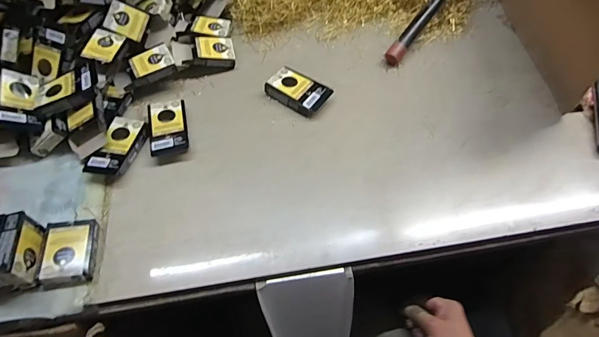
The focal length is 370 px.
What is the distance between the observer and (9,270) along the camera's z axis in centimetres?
39.0

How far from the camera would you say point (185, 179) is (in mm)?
525

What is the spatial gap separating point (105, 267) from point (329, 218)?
11.15 inches

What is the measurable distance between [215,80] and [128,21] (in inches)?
6.31

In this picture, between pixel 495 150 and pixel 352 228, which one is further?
pixel 495 150

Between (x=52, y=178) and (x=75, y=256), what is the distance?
140 millimetres

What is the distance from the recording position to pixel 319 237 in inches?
18.46

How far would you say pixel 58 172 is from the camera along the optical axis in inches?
20.40

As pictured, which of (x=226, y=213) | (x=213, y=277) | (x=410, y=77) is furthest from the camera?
(x=410, y=77)

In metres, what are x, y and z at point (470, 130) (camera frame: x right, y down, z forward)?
(0.257, -0.057, 0.559)

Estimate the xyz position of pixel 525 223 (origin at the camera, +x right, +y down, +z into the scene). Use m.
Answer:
(0.292, 0.072, 0.481)

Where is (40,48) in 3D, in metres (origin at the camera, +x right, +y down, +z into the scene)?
(-0.383, -0.177, 0.550)

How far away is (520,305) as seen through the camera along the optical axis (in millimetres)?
667

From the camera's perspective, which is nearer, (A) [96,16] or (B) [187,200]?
(B) [187,200]

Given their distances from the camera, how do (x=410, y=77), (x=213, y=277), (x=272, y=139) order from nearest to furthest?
(x=213, y=277)
(x=272, y=139)
(x=410, y=77)

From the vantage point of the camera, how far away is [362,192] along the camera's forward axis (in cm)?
50.5

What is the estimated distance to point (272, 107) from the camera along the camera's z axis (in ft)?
1.932

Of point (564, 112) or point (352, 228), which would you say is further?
point (564, 112)

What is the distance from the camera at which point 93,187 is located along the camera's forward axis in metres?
0.506

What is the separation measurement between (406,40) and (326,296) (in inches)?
17.07

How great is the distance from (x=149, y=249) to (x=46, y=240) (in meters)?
0.120

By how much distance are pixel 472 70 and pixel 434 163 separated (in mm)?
225

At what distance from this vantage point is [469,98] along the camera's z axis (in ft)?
1.970
